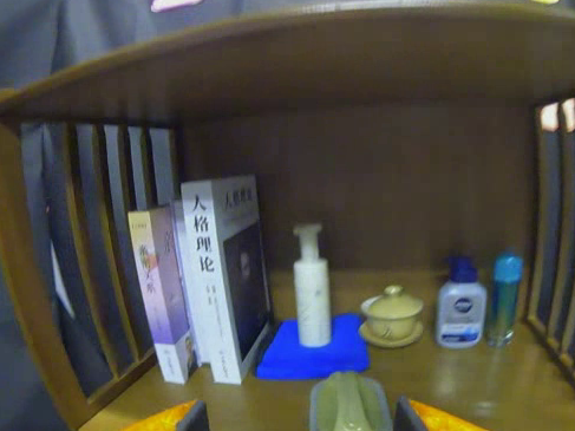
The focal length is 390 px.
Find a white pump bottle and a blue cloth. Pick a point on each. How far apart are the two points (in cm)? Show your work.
White pump bottle: at (311, 270), depth ≈ 49.6 cm
Blue cloth: at (289, 361), depth ≈ 44.9 cm
Difference across the image ≈ 12.6 cm
Depth difference = 49.6 − 44.9 = 4.7 cm
Total distance = √(difference across the image² + depth difference²) = √(12.6² + 4.7²) = 13.4 cm
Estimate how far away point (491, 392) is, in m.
0.360
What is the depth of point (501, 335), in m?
0.453
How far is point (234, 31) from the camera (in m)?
0.189
